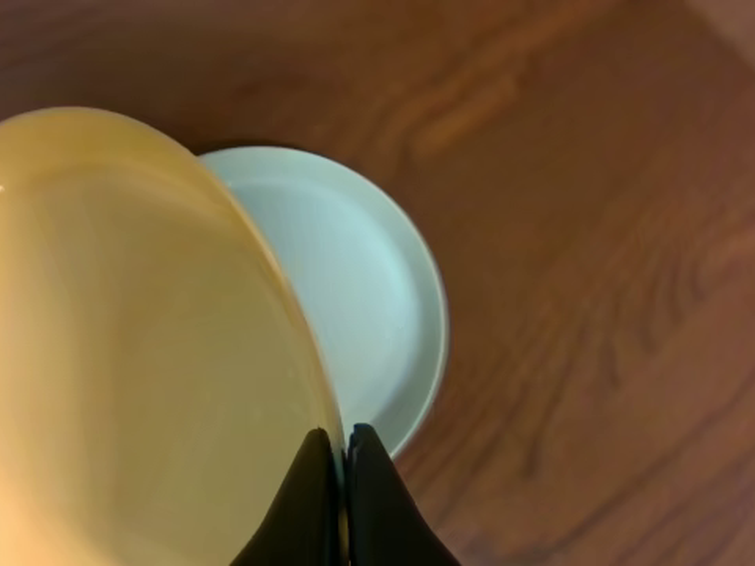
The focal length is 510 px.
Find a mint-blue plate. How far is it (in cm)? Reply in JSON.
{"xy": [364, 283], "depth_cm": 28.6}
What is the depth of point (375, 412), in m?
0.265
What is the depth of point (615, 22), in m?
0.382
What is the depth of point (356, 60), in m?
0.342
